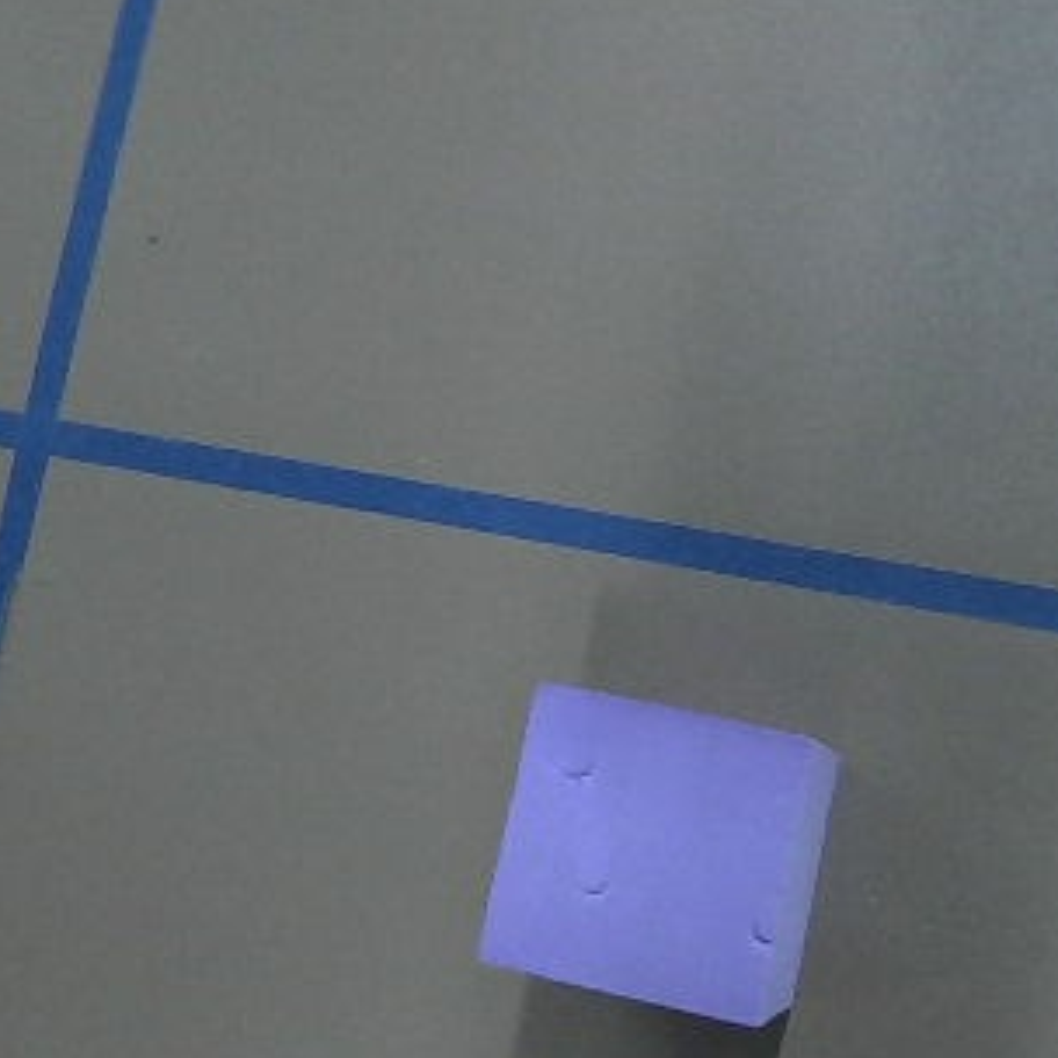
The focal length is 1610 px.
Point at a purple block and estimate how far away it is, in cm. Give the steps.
Location: (662, 830)
Endpoints: (630, 996), (692, 714)
Size in the image = sqrt((692 - 630)^2 + (996 - 714)^2) = 289 px
Physical size: about 6.0 cm
Distance from the camera = focal length * physical size / size in the image = 1610 * 6.0 / 289 = 33.4 cm
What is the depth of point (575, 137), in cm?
41.6
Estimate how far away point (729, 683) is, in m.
0.40
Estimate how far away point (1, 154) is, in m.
0.44
